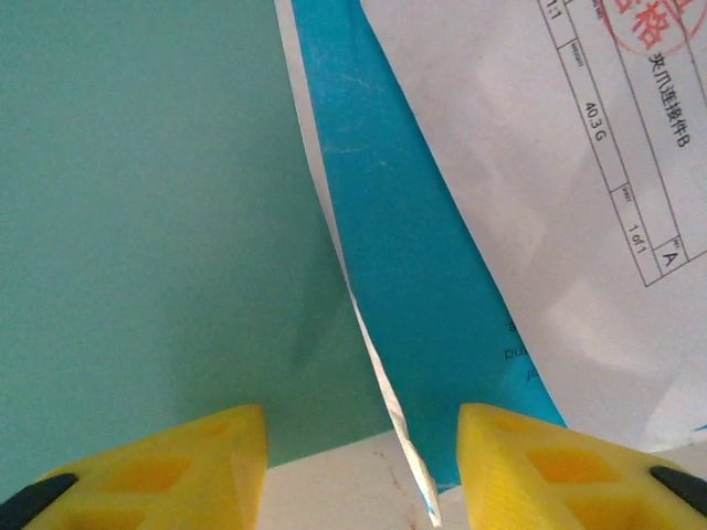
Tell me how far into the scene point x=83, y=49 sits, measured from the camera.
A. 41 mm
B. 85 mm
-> B.
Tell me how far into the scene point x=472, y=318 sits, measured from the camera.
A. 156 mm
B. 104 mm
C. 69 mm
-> B.
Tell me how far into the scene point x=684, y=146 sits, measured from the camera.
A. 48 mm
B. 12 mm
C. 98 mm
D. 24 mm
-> C.
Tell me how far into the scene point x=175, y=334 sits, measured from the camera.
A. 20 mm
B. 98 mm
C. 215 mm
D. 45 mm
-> B.
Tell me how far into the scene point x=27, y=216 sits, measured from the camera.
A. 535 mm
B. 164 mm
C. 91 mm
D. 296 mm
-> C.
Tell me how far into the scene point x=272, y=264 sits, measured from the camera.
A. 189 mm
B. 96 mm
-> B.
